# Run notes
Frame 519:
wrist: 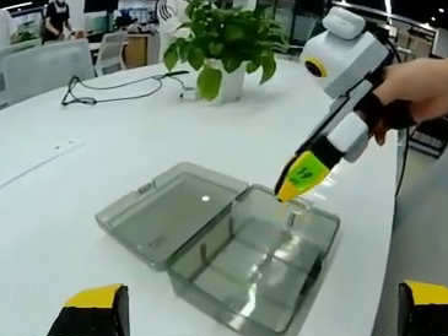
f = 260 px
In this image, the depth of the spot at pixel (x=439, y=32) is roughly 3424 mm.
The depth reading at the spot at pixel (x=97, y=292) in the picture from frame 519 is 85 mm.
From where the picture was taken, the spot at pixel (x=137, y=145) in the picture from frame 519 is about 481 mm away.
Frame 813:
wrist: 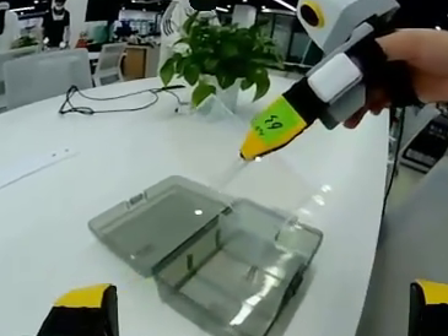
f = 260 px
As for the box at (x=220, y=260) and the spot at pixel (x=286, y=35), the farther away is the spot at pixel (x=286, y=35).
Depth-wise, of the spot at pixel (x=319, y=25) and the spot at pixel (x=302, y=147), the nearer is the spot at pixel (x=319, y=25).
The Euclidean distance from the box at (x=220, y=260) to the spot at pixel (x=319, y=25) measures 266 mm.
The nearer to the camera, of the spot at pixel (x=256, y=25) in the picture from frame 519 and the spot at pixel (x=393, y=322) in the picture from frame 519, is the spot at pixel (x=393, y=322) in the picture from frame 519.
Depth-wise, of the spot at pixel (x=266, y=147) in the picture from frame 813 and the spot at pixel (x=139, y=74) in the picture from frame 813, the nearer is the spot at pixel (x=266, y=147) in the picture from frame 813.
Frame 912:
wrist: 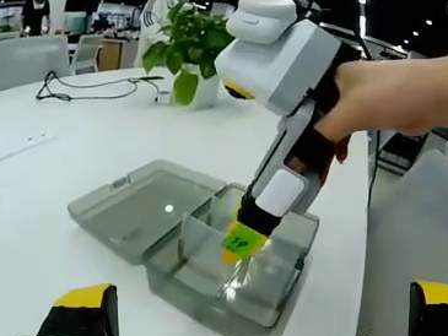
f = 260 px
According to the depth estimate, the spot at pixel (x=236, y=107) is 835 mm from the camera.
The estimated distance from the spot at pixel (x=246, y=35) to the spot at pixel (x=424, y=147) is 2927 mm.
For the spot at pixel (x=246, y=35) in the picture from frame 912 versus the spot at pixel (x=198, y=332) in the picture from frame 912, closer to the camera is the spot at pixel (x=246, y=35) in the picture from frame 912.
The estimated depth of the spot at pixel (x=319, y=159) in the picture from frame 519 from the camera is 208 mm.
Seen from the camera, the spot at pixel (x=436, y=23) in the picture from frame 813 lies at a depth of 3168 mm.
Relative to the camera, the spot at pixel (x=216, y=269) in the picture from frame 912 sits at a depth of 245 mm.
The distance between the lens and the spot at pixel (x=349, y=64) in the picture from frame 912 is 146 mm.
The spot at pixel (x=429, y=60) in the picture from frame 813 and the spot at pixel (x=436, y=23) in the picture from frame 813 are 5674 mm apart.
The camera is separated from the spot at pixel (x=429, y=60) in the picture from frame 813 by 133 mm.
